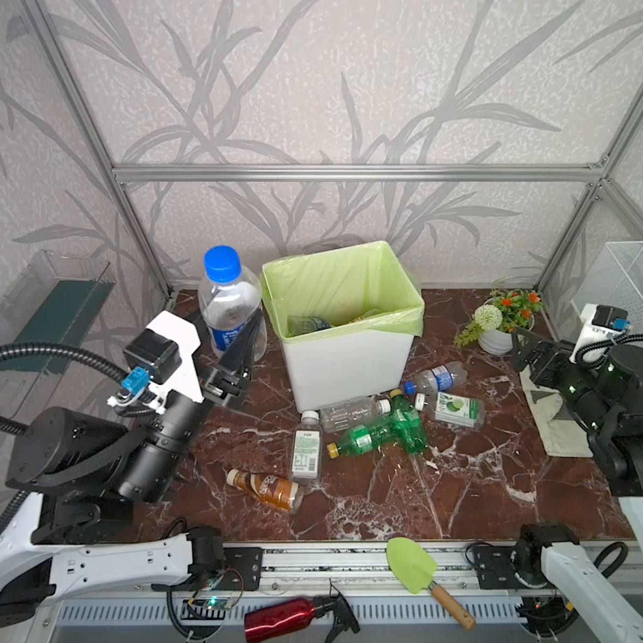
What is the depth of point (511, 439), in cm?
92.7
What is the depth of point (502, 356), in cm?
107.7
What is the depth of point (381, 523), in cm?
80.6
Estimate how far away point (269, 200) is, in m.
1.051
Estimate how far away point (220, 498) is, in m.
0.840
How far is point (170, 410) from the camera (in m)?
0.367
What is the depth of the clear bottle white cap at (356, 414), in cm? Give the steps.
Opposite edges: (321, 423), (390, 404)
True span ≈ 16.9 cm
Span in pixels = √((390 - 321)² + (423 - 404)²) = 72 px
Focal length ≈ 390 px
Distance = focal length × true span / span in pixels = 390 × 16.9 / 72 = 91.5 cm
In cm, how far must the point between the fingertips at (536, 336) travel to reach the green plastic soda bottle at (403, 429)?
36.1
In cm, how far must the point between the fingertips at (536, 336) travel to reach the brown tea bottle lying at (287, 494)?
55.6
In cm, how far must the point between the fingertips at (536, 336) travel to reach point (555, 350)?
10.9
